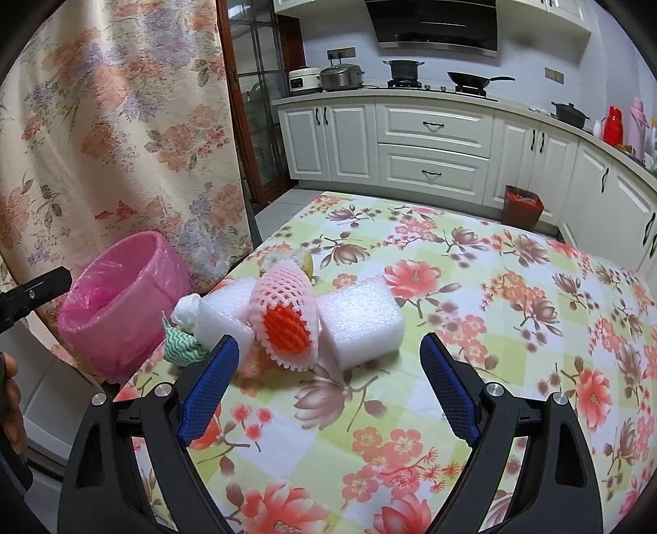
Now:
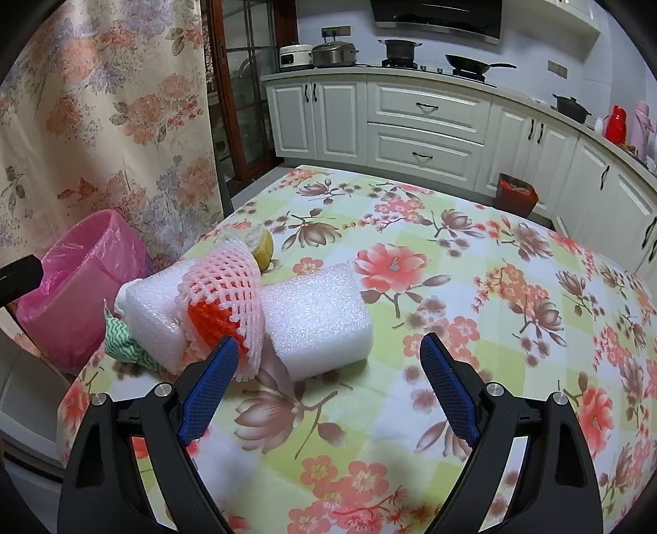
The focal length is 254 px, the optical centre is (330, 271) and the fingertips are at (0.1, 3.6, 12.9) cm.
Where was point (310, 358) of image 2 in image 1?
[356, 350]
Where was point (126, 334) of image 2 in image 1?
[190, 340]
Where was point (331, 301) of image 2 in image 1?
[371, 305]
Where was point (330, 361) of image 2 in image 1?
[372, 352]
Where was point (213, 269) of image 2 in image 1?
[280, 282]
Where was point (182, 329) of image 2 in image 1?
[254, 331]
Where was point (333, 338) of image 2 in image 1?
[374, 334]
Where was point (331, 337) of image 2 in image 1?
[373, 333]
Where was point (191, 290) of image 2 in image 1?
[269, 297]
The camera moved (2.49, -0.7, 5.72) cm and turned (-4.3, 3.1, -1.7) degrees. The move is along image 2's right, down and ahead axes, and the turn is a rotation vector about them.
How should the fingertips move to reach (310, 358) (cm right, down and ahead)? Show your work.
In image 1: (356, 350)
Lens distortion: too large to triangulate
Estimated depth ≈ 15.5 cm
Right of the camera ≈ -1.3 cm
Down from the camera ≈ 5.6 cm
From the fingertips = (right, down, depth) - fingertips = (-1.3, 5.6, 15.5) - (0.1, 3.6, 12.9) = (-1.4, 2.0, 2.6) cm
Would closing now pinch that exact spot? no
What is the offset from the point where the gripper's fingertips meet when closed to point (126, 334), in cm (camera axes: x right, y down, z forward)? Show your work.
In image 1: (190, 340)
Lens distortion: too large to triangulate
Estimated depth ≈ 17.2 cm
Right of the camera ≈ -18.7 cm
Down from the camera ≈ 5.8 cm
From the fingertips = (right, down, depth) - fingertips = (-18.7, 5.8, 17.2) - (0.1, 3.6, 12.9) = (-18.8, 2.2, 4.3) cm
Would closing now pinch that exact spot? no
